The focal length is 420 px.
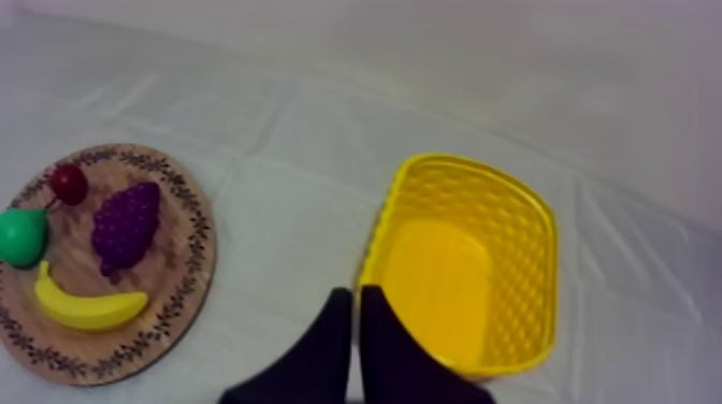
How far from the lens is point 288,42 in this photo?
596 millimetres

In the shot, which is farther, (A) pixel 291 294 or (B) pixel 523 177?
(B) pixel 523 177

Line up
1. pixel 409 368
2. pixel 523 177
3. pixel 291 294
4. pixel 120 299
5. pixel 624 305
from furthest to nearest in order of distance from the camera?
pixel 523 177, pixel 624 305, pixel 291 294, pixel 120 299, pixel 409 368

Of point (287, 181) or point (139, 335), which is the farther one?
point (287, 181)

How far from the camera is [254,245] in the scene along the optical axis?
0.440 metres

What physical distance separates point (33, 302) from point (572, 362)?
24.32 inches

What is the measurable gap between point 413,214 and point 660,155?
43.6cm

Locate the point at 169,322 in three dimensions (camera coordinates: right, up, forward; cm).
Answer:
(-19.9, -11.7, 36.1)

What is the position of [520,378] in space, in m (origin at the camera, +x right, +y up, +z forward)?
(0.162, -0.193, 0.409)

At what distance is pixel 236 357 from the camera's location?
369 mm

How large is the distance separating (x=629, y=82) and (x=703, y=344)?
422mm

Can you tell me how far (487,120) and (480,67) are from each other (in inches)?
3.44

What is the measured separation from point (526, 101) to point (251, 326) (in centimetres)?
47.8

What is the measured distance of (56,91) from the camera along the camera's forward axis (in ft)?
1.659

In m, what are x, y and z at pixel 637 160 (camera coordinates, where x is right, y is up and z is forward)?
(0.431, 0.070, 0.580)

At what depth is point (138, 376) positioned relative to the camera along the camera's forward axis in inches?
13.10

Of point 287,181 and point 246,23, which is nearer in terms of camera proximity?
point 287,181

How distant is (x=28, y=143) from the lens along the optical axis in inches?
17.53

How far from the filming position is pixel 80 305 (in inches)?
12.84

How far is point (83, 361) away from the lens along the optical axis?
12.46 inches

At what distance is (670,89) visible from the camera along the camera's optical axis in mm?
490

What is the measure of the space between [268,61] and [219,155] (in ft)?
0.657

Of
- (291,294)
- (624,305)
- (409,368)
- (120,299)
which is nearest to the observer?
(409,368)
